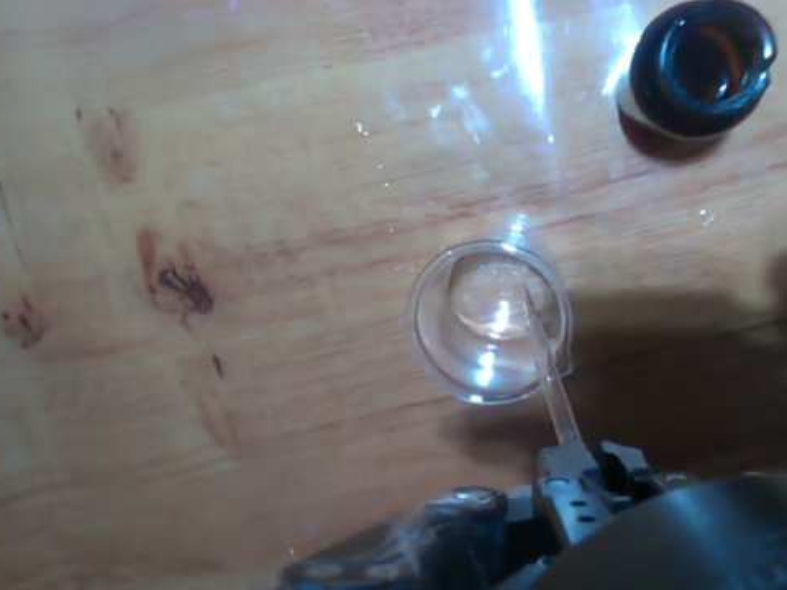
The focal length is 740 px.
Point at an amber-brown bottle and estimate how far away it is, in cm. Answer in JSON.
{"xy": [692, 87], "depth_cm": 28.1}
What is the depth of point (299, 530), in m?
0.440
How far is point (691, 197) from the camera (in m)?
0.382
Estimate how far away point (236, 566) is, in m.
0.448
